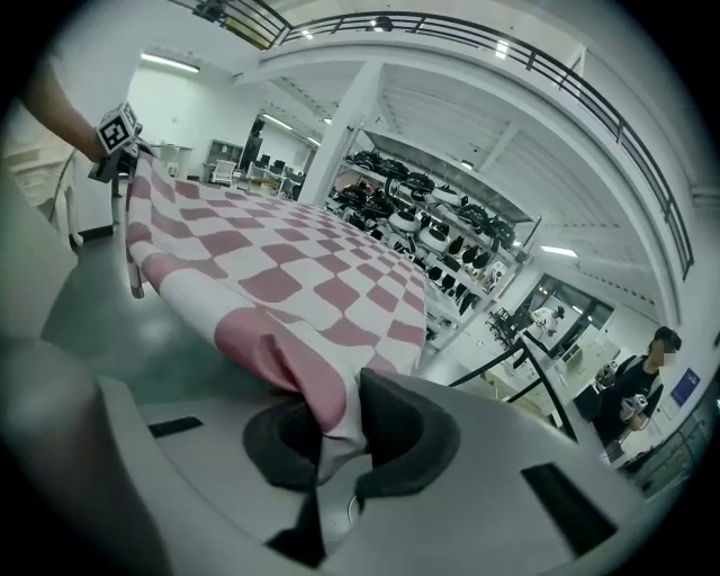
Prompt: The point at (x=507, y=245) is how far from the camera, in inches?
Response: Roughly 46.4 inches.

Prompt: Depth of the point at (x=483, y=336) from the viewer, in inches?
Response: I'd say 138.2 inches.

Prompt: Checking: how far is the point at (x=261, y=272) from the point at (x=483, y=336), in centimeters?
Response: Around 476.5 centimeters, point to point.

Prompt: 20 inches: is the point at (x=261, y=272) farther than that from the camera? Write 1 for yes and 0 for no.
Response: 0

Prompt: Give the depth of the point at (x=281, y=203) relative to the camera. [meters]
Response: Somewhere near 0.641 meters.

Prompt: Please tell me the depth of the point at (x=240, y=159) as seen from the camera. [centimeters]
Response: The camera is 331.7 centimeters from the point at (x=240, y=159).

